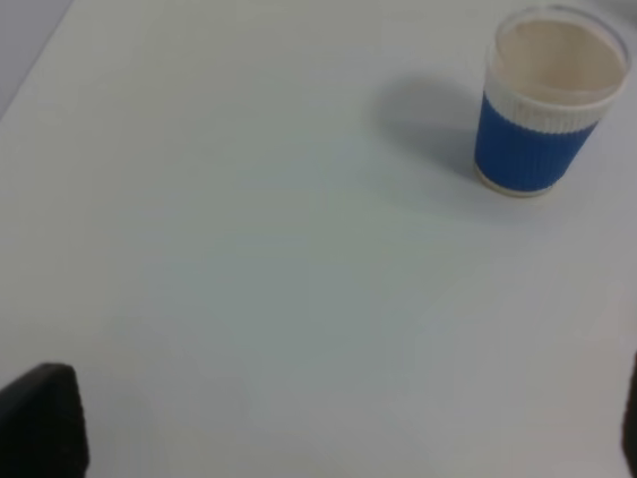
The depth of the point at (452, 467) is 32.9 centimetres.
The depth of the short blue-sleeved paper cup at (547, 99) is 35.3 centimetres.
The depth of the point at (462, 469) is 32.9 centimetres.
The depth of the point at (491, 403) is 35.1 centimetres.
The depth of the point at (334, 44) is 50.5 centimetres.
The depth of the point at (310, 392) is 35.1 centimetres.
